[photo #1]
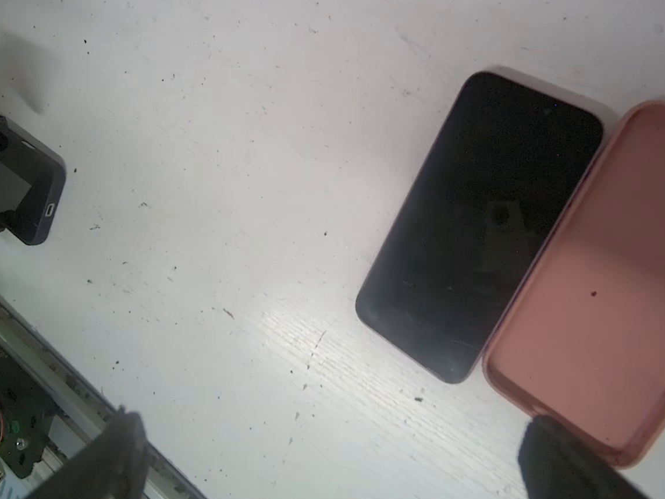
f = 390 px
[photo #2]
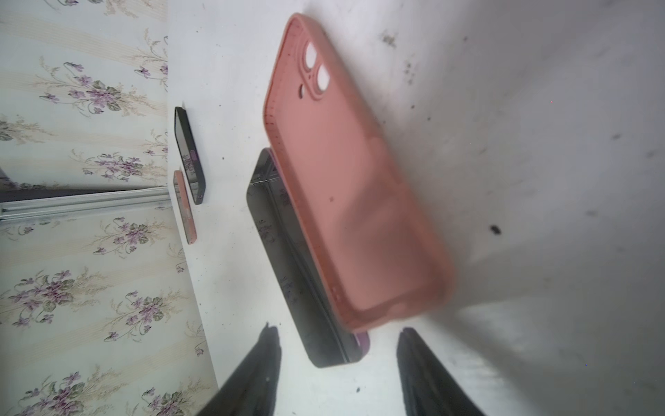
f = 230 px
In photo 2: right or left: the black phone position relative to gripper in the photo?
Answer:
left
